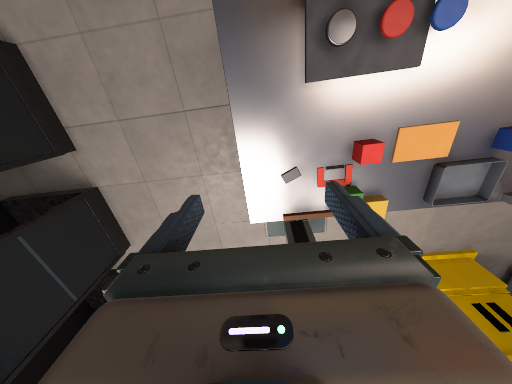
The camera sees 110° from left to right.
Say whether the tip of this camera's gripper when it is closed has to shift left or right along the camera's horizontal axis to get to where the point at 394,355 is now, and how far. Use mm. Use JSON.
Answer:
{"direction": "right", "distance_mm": 25}

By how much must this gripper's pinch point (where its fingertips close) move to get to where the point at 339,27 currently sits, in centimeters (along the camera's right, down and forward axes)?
(15.0, -31.2, 17.3)

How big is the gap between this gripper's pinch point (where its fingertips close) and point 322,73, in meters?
0.375

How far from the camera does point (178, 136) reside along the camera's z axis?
1.237 m

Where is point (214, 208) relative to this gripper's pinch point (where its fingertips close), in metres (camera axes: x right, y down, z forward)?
(-0.349, 0.131, 1.330)

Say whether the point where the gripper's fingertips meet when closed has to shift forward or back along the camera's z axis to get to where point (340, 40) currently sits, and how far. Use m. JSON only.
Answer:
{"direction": "forward", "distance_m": 0.181}

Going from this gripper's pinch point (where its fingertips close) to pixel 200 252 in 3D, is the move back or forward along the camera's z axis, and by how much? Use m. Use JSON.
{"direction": "back", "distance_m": 0.087}

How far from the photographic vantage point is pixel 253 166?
19.95 inches

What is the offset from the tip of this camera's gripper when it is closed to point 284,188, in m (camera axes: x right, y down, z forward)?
(0.079, -0.016, 0.372)

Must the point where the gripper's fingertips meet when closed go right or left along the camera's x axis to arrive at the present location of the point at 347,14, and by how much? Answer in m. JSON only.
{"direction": "right", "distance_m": 0.160}

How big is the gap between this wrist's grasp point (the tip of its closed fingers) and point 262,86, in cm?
35.7

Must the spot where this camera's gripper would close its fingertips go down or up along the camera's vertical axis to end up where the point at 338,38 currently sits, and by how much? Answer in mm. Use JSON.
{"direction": "up", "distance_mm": 297}

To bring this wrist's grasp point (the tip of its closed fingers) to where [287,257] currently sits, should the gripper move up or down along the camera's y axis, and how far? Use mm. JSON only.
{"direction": "down", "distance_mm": 20}

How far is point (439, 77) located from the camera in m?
0.404

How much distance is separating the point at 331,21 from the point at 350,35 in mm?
44

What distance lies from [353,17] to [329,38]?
0.158ft

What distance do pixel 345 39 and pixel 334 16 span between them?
0.141 feet

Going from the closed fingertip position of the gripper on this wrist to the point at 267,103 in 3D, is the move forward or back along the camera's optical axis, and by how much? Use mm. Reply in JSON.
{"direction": "forward", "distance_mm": 271}

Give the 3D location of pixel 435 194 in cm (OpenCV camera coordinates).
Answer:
(49.2, 0.7, 49.6)

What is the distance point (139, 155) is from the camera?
4.277ft
